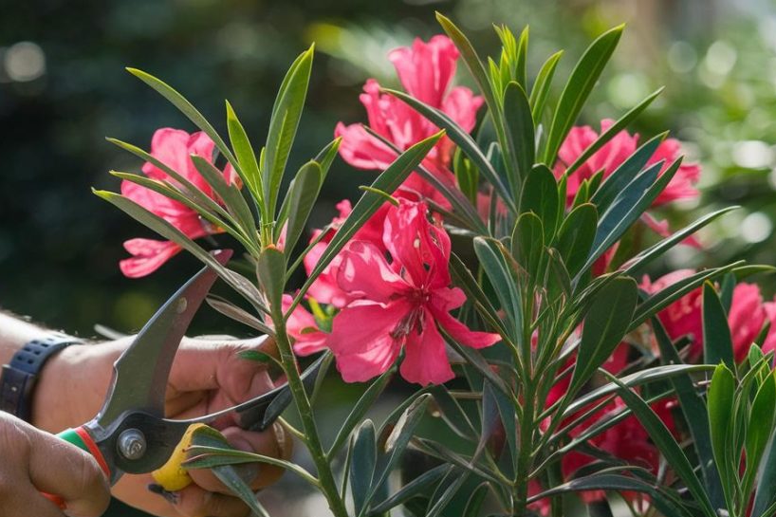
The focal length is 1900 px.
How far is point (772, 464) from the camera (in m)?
0.92
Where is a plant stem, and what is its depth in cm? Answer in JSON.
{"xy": [308, 426], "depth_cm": 94.0}
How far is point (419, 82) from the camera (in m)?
1.07
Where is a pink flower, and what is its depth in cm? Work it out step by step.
Position in the image: (400, 302)
Opposite edges: (403, 377), (410, 201)
Size in pixels = √((410 - 403)² + (377 - 201)²) = 176 px
True size ≈ 8.7 cm
Distance = focal length · true size / size in pixels = 1900 · 8.7 / 176 = 93.9 cm
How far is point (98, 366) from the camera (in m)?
1.28
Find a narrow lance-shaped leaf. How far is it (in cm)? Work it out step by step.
Position in the image: (286, 124)
Opposite edges: (269, 217), (308, 46)
Size in pixels = √((308 - 269)² + (217 - 46)²) = 175 px
True size ≈ 8.5 cm
Distance = focal length · true size / size in pixels = 1900 · 8.5 / 175 = 92.3 cm
